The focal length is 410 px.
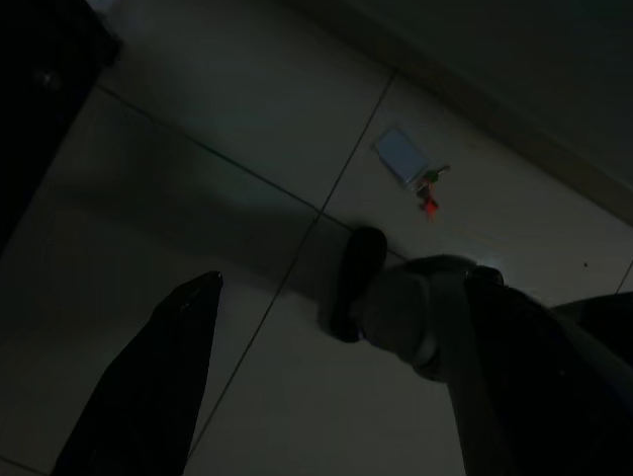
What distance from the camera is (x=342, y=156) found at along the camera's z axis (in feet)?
2.06

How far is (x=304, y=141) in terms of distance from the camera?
0.62 m

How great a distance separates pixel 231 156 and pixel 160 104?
0.394 ft

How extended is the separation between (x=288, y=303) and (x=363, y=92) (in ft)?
1.11

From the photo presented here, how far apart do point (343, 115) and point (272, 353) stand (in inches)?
14.90

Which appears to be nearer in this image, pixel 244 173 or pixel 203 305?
pixel 203 305

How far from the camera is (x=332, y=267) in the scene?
641 mm

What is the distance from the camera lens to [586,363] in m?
0.07

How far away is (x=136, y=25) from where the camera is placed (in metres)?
0.57

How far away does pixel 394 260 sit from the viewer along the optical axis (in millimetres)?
655

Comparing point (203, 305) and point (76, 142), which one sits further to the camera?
point (76, 142)

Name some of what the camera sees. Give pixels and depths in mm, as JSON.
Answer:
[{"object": "floor tiles", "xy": [244, 127], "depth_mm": 600}]

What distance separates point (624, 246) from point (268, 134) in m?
0.66

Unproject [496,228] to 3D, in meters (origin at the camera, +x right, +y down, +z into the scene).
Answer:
(0.299, -0.016, 0.681)

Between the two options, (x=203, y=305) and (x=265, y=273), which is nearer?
(x=203, y=305)

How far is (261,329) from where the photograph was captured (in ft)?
2.07

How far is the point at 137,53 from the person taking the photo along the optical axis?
0.57 m

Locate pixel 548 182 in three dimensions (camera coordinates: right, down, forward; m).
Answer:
(0.392, -0.093, 0.692)
